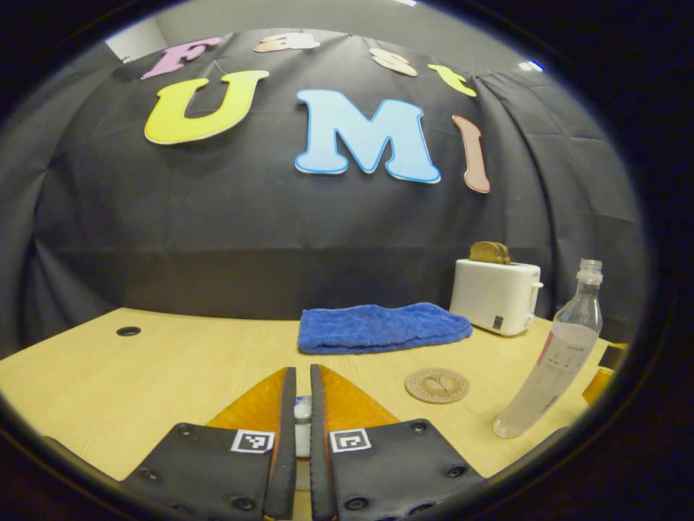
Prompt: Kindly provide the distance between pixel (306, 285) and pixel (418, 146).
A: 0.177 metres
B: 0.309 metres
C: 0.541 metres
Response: C

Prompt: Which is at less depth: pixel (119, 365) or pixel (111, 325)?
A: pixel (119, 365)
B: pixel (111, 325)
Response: A

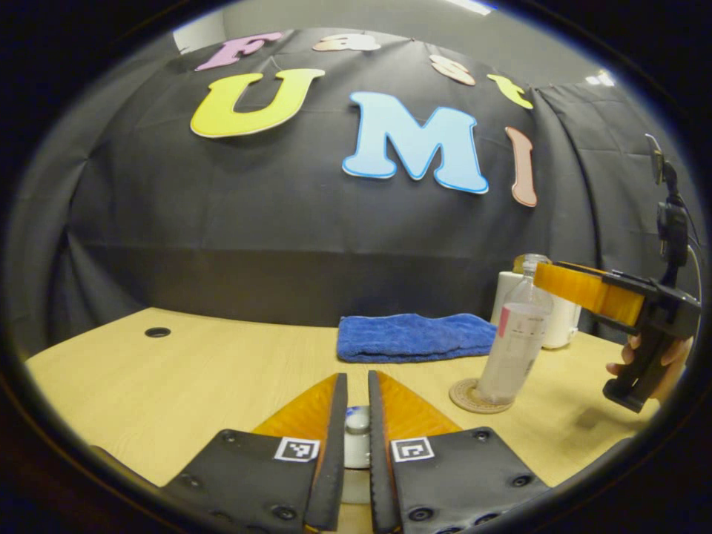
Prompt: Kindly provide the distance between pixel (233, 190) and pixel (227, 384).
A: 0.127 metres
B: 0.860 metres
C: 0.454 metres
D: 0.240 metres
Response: C

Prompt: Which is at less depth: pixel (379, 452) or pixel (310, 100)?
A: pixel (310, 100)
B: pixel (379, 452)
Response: B

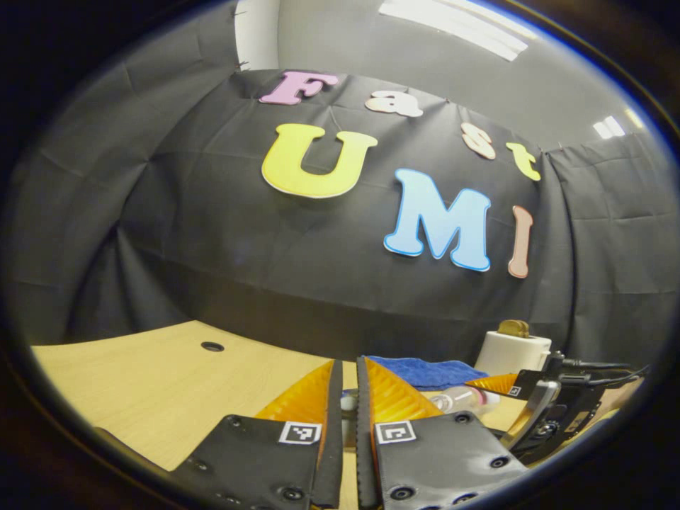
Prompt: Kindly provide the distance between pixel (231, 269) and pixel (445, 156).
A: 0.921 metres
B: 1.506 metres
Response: A

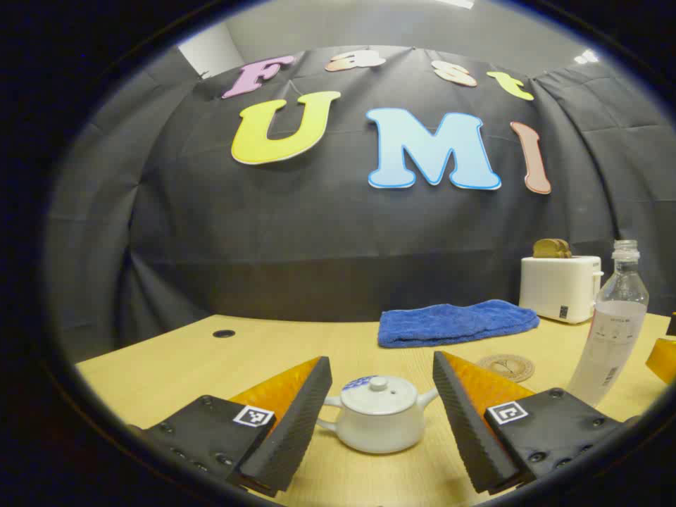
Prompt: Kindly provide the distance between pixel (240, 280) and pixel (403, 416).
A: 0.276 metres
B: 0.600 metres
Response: B

